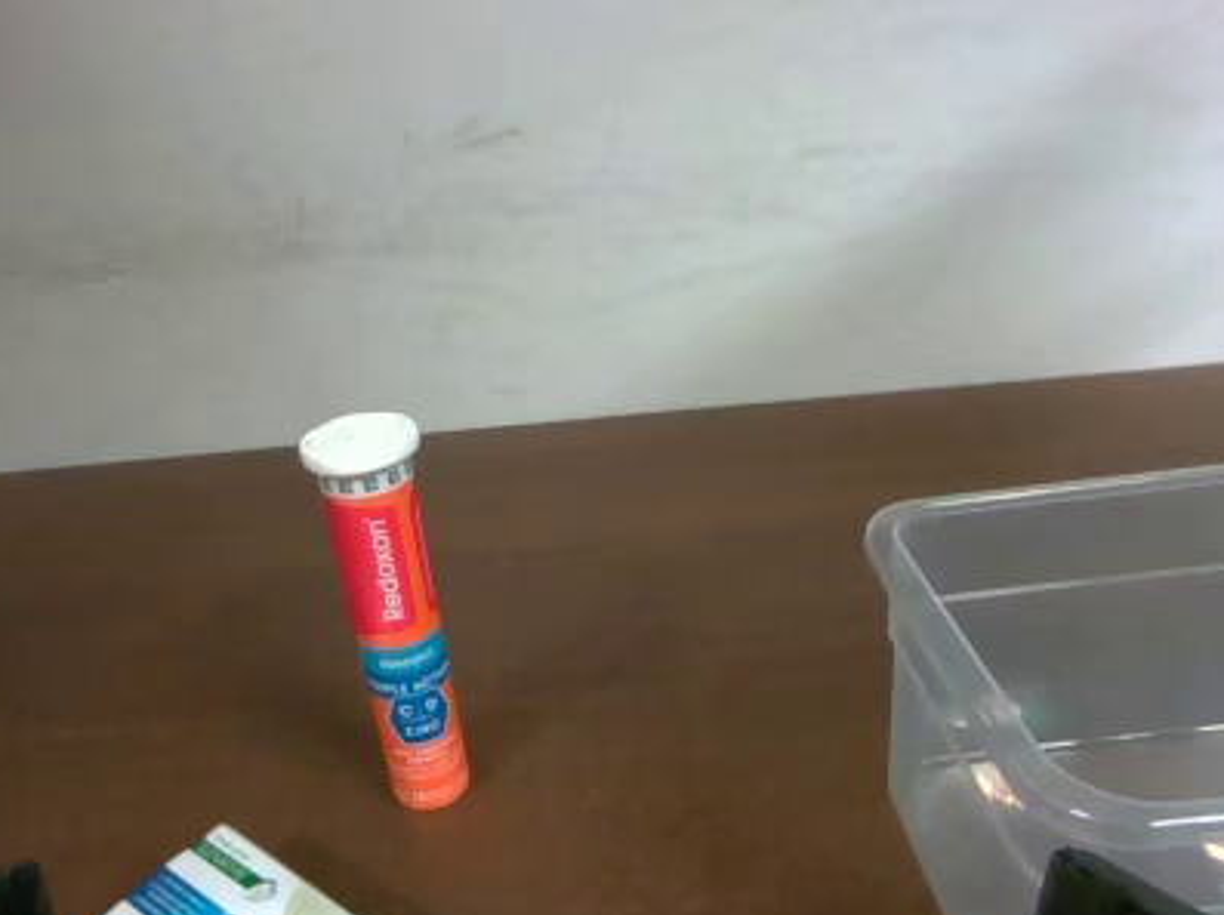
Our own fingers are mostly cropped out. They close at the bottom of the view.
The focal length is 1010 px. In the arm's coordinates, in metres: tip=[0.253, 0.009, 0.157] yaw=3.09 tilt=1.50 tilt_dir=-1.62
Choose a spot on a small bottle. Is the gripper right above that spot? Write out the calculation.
Small bottle: at (356, 448)
Going straight down, the gripper lands: below the picture
Error right in the picture ≈ -0.057 m
Error up in the picture ≈ 0.192 m
Picture right, in the arm's axes = (cos(yaw), sin(yaw)) = (cos(3.09), sin(3.09)) = (-0.999, 0.052)
Picture up, in the arm's axes = (-sin(yaw), cos(yaw)) = (-0.052, -0.999)
Move = error right * picture right + error up * picture up = -0.057 * (-0.999, 0.052) + 0.192 * (-0.052, -0.999) = (0.047, -0.195) m
Target = tip + move = (0.253, 0.009) + (0.047, -0.195) = (0.300, -0.186) m
Length of the move = sqrt(0.047^2 + (-0.195)^2) = 0.201 m
Lined up (within 0.02 m)? 0.201 >= 0.02, so no
